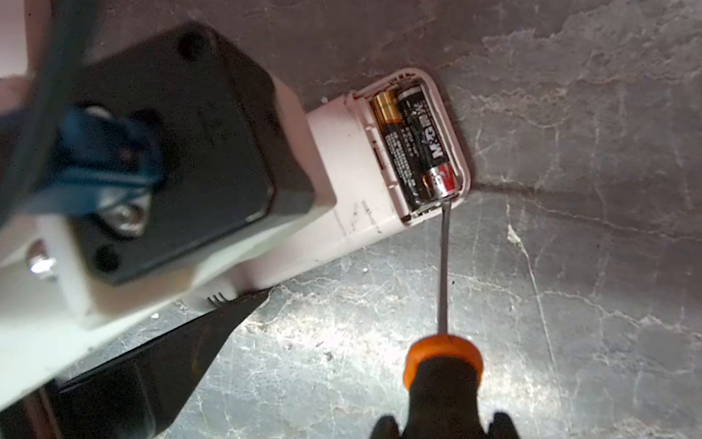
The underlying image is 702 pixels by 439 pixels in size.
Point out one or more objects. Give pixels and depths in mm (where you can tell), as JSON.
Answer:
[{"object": "red-ended battery", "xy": [429, 149], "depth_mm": 168}, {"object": "orange-and-black screwdriver", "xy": [442, 374]}]

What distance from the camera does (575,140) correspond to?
0.512 feet

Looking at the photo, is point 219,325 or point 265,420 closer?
point 219,325

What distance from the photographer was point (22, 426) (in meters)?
0.115

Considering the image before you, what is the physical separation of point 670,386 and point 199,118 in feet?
0.595

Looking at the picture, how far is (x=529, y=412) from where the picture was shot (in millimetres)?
174

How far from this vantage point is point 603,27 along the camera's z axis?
0.486 feet

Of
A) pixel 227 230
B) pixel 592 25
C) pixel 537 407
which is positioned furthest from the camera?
pixel 537 407

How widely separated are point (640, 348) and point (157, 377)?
16.4cm

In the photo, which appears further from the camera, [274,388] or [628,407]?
[274,388]

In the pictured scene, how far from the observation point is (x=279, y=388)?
214 millimetres

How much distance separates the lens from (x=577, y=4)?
150 millimetres

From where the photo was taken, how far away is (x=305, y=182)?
81 millimetres

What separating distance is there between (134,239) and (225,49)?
0.031m

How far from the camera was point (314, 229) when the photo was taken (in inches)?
7.11

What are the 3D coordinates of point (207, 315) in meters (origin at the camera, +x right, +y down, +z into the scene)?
(-0.047, 0.030, 0.165)

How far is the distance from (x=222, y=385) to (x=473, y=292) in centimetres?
12.5

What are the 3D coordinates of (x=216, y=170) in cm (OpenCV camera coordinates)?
(-2.0, -0.7, 7.2)
